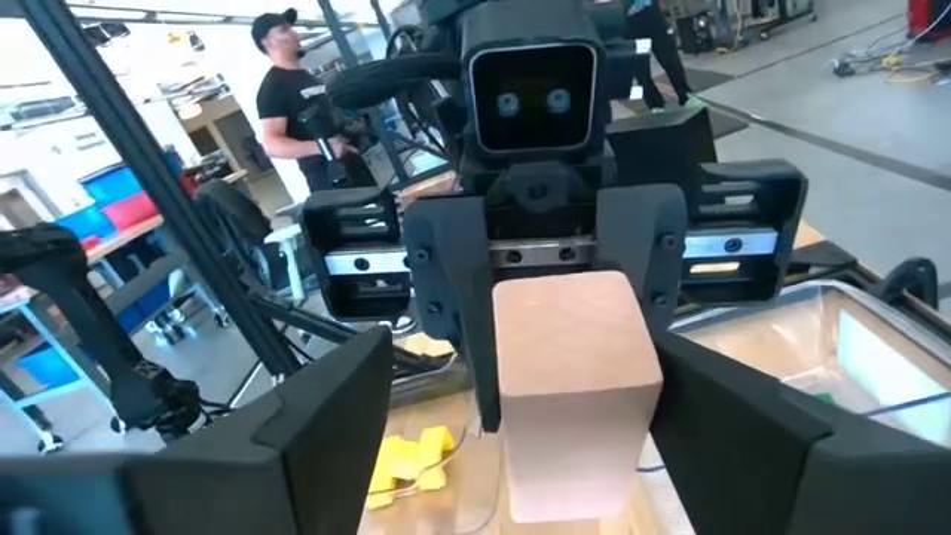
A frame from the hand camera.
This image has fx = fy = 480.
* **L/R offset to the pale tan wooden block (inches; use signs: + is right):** +0.4
